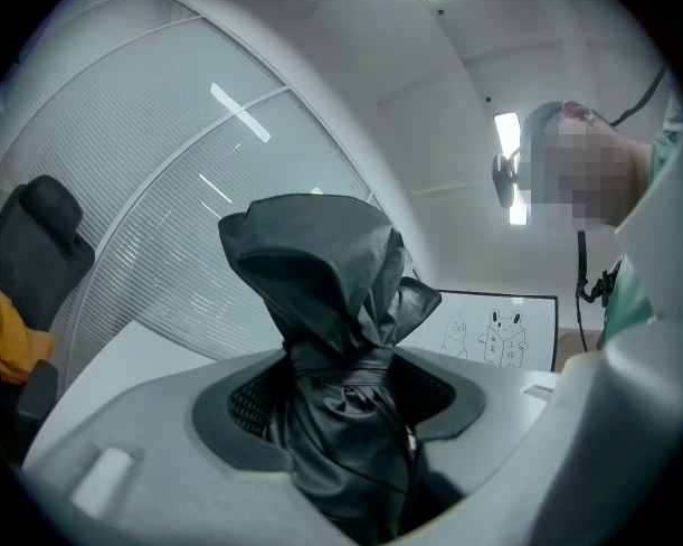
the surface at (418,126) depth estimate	1.49 meters
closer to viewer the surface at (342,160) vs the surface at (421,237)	the surface at (342,160)
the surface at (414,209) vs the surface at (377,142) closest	the surface at (377,142)
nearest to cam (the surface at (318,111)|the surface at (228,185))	the surface at (228,185)
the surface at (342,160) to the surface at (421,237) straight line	1.79 meters
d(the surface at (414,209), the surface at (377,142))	1.08 meters
